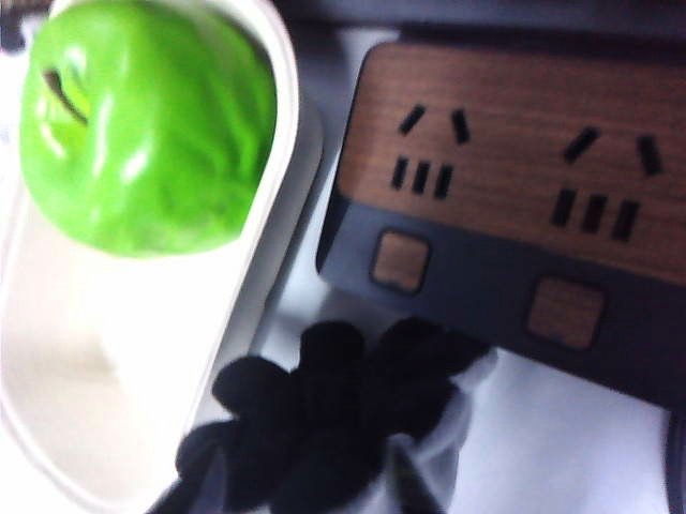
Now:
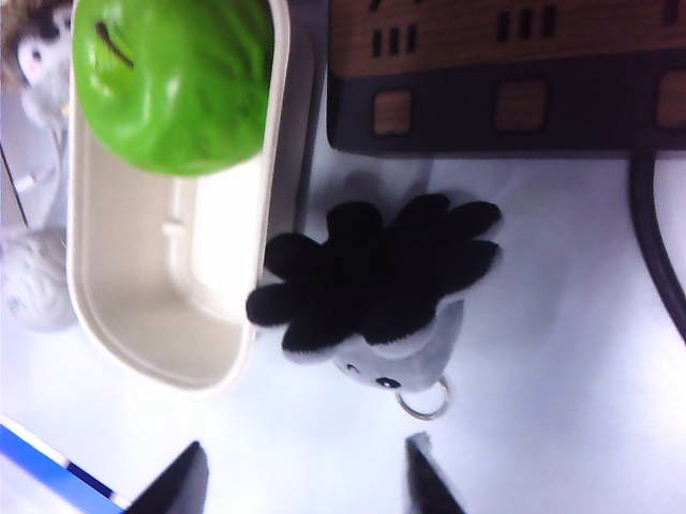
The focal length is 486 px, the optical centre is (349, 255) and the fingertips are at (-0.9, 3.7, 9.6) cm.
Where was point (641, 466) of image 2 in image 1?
out of view
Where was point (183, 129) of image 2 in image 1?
[133, 224]
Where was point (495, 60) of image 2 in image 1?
[544, 245]
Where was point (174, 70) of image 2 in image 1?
[134, 152]
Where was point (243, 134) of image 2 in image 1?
[214, 232]
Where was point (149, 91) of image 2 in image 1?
[99, 168]
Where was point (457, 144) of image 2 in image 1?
[474, 327]
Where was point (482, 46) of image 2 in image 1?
[531, 223]
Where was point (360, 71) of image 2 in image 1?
[372, 198]
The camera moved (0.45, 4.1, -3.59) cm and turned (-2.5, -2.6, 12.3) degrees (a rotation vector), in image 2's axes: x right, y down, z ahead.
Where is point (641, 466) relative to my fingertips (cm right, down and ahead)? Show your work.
In image 1: out of view, so can't triangulate
Estimated depth: about 17.7 cm
Right of the camera = (x - centre x) * depth / focal length = (641 - 349) * 17.7 / 486 = 10.6 cm
Down from the camera = (y - centre y) * depth / focal length = (466 - 255) * 17.7 / 486 = 7.7 cm
From the fingertips = (right, down, depth) - fingertips = (10.6, 7.7, 17.7) - (-0.9, 3.7, 9.6) = (11.5, 4.0, 8.1) cm
Would the fingertips close on that exact spot? no
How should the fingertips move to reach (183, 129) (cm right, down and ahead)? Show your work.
In image 1: (133, 224)
Lens distortion: small
Corrected for the turn = (133, 224) rotated by (2.5, 2.6, -12.3) degrees = (155, 247)
Parallax in y = 247 - 129 = 118 px
Pixels from centre = 247 - 255 = -8 px
Depth = (focal length * move down - pixels from centre * move ahead) / parallax = (486 * 4.1 - (-8) * (-3.59)) / 118 = (1992.6 - 28.72) / 118 = 1963.88 / 118 = 16.6 cm
Right of the camera = (x - centre x) * depth / focal length = (183 - 349) * 16.6 / 486 = -5.7 cm
Down from the camera = (y - centre y) * depth / focal length = (129 - 255) * 16.6 / 486 = -4.3 cm
From the fingertips = (right, down, depth) - fingertips = (-5.7, -4.3, 16.6) - (-0.9, 3.7, 9.6) = (-4.8, -8.0, 7.0) cm
Would the fingertips close on that exact spot? no
